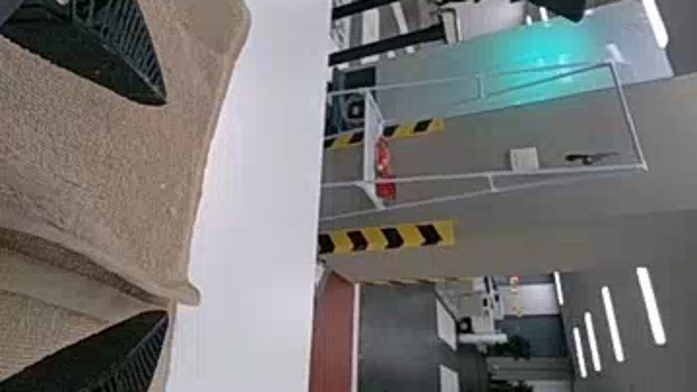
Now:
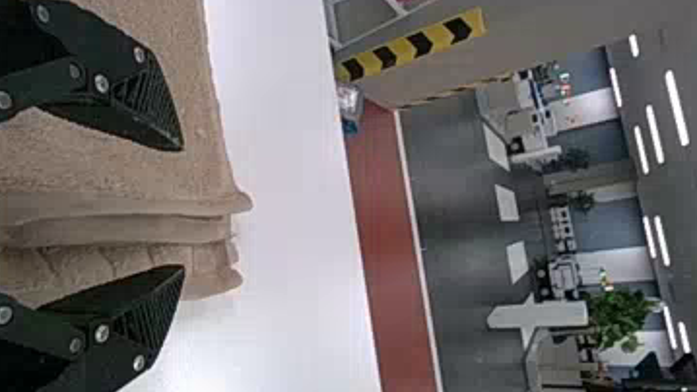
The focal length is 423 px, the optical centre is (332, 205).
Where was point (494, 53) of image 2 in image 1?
[458, 259]
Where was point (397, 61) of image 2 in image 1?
[367, 247]
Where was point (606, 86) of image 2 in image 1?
[550, 282]
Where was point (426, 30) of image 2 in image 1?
[399, 227]
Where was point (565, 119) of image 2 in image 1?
[512, 306]
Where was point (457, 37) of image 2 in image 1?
[427, 241]
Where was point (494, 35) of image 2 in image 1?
[461, 247]
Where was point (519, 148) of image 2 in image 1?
[467, 328]
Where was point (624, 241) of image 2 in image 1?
out of view
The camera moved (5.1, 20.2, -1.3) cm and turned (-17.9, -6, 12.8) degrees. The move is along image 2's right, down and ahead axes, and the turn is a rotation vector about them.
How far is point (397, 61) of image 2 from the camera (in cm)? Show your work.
Match in image 1: (367, 247)
Lens distortion: small
With the camera's turn undone = (367, 247) rotated by (17.9, 6, -12.8) degrees = (407, 100)
Parallax in y = 100 - 61 = 39 px
Pixels from centre = 100 - 205 = -105 px
Depth = (focal length * move down - pixels from centre * move ahead) / parallax = (423 * 20.2 - (-105) * (-1.3)) / 39 = (8544.6 - 136.5) / 39 = 8408.1 / 39 = 215.6 cm
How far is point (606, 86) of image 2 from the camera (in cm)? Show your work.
Match in image 1: (550, 282)
Lens distortion: small
With the camera's turn undone = (550, 282) rotated by (17.9, 6, -12.8) degrees = (610, 91)
Parallax in y = 91 - 86 = 5 px, too small to triangulate
Depth by eye ~ 1039.4 cm
